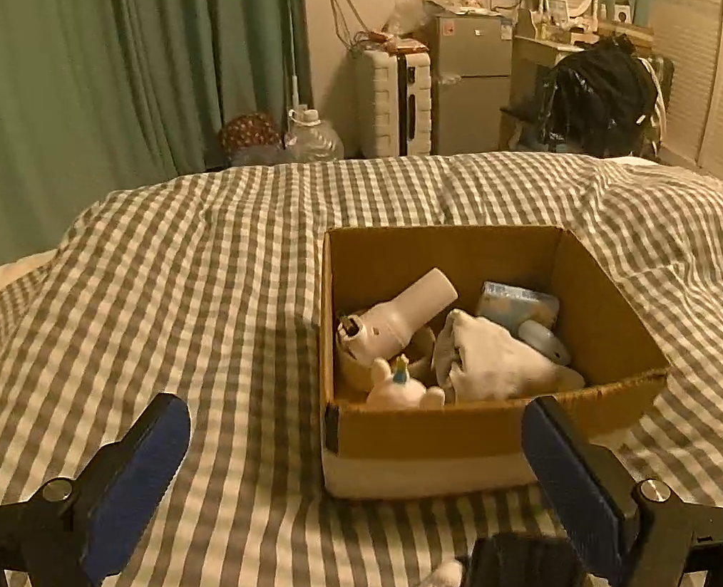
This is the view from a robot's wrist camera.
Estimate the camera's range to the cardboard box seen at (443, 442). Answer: around 22.1 centimetres
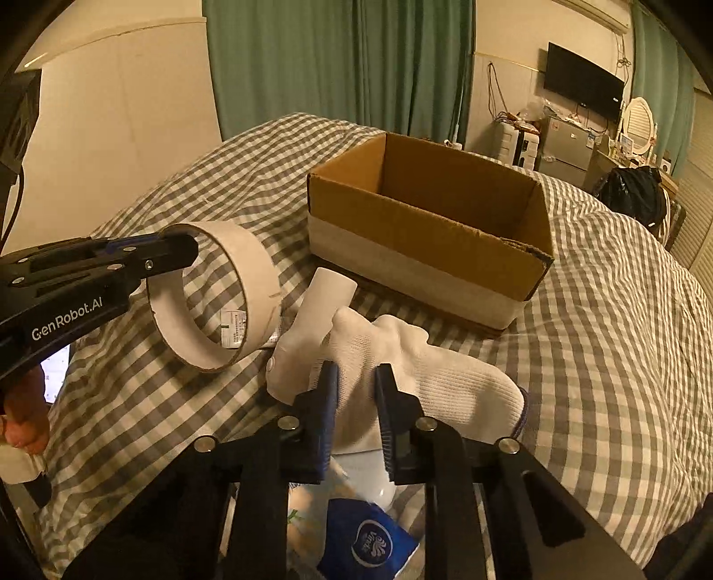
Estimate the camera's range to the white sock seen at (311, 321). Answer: around 18.8 centimetres
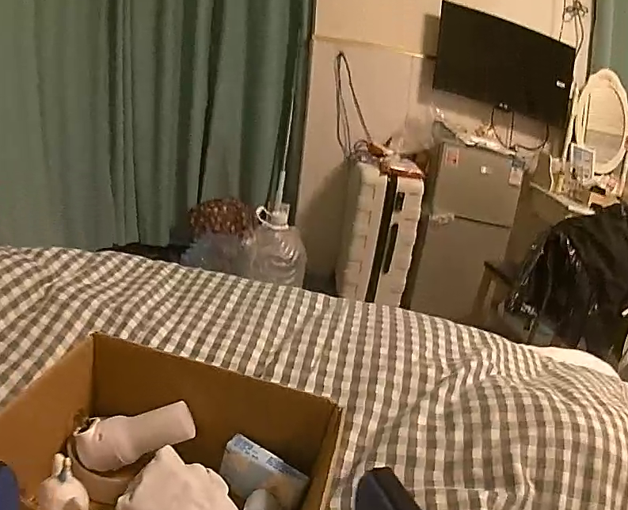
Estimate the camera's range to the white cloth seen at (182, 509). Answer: around 29.5 centimetres
